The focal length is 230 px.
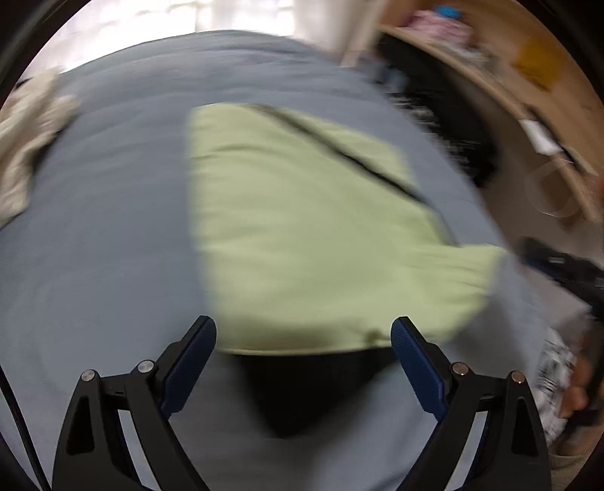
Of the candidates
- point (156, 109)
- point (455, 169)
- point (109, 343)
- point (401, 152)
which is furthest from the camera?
point (455, 169)

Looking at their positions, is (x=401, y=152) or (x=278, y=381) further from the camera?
(x=401, y=152)

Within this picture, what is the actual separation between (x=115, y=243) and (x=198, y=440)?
169 millimetres

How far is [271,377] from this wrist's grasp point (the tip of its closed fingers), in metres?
0.05

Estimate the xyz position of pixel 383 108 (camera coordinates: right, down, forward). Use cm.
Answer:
(19.9, -35.8, 45.8)

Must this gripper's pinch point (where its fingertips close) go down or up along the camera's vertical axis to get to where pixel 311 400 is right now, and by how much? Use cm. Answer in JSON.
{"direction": "down", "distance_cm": 6.5}

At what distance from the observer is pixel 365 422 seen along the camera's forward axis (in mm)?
138

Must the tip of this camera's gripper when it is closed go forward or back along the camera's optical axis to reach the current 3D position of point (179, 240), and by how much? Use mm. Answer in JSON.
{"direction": "forward", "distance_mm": 46}

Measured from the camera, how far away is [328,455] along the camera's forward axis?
120mm

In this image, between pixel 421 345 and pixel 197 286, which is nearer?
pixel 421 345

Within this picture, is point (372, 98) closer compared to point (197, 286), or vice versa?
point (197, 286)

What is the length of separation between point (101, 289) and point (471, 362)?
34.4cm

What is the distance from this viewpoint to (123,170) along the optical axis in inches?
7.46

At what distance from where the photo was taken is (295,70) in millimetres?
445

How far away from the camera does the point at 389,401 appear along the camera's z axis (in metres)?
0.15

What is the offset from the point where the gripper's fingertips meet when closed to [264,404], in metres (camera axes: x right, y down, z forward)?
(-0.025, 0.064, 0.002)

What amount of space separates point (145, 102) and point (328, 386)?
0.46 meters

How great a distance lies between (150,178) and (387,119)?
0.47 m

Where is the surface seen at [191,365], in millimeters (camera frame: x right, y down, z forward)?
(-44, 43, 79)

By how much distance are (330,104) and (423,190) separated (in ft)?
0.79

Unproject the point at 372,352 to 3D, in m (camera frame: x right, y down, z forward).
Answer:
(0.057, 0.077, 0.170)

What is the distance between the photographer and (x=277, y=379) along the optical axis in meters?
0.14

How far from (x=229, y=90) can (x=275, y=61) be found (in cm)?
26.0

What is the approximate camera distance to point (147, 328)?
13.5cm

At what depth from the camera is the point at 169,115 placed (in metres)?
0.25

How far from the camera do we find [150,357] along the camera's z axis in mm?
126

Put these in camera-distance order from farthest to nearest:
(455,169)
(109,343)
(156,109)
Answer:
(455,169) > (156,109) > (109,343)
